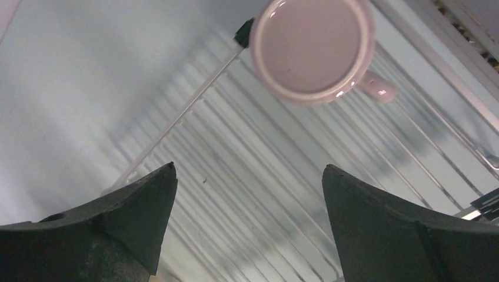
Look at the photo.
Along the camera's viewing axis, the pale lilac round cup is 208 mm out.
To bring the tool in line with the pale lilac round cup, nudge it right.
